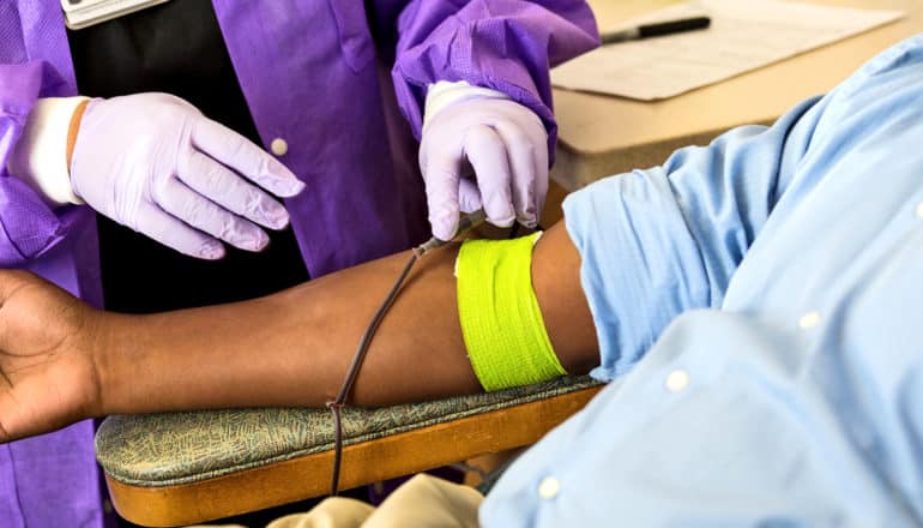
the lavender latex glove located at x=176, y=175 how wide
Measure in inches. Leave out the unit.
4.0
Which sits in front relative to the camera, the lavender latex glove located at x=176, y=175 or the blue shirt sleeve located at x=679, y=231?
blue shirt sleeve
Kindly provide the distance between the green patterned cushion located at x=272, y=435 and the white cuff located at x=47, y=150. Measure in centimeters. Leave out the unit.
29.8
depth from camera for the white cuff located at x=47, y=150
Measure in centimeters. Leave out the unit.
104.0
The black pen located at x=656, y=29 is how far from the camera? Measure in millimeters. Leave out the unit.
1517
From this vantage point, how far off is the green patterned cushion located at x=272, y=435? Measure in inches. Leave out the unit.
36.7
